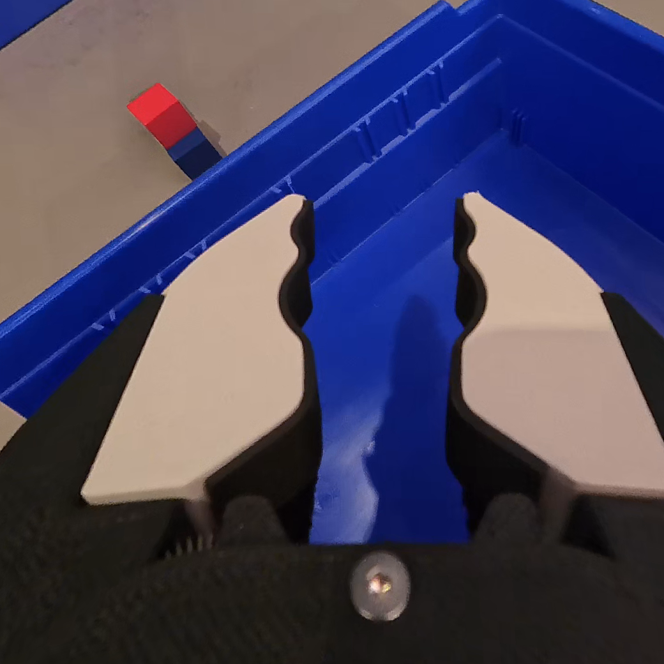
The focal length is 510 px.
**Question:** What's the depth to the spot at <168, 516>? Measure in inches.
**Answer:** 2.7 in

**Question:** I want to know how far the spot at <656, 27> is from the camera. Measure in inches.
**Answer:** 10.9 in

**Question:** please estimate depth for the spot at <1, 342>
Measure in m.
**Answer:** 0.211 m

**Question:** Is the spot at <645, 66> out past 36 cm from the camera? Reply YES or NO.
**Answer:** NO

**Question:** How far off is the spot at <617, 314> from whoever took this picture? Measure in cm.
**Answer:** 8.5 cm

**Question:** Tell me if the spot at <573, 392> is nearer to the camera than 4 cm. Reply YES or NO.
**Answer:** NO

